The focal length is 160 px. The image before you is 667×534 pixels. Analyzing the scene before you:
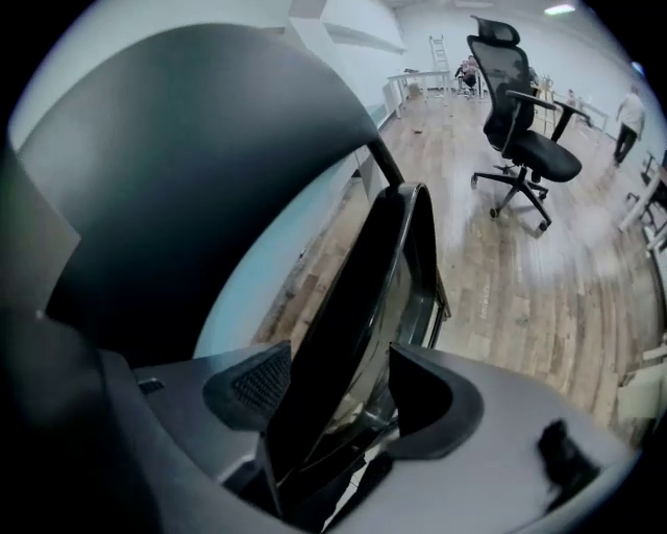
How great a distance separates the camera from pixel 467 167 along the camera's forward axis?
111.0cm

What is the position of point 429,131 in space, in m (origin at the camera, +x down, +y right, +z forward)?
(-1.930, 1.354, 1.671)

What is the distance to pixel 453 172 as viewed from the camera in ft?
3.700

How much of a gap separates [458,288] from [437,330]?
252 millimetres

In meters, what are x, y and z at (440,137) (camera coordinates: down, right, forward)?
(-1.711, 1.388, 1.526)

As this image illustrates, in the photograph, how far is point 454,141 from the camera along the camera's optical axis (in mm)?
1392

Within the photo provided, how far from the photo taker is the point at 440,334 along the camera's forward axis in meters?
0.640

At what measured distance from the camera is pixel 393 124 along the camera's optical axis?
2.137m

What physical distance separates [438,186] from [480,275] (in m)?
0.834

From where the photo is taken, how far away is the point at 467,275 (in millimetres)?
719

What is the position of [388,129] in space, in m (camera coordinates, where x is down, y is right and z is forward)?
(-2.210, 0.849, 2.037)

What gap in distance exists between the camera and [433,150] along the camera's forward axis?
1.398 meters

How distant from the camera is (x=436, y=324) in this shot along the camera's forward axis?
2.181ft

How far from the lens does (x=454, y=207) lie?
955 millimetres
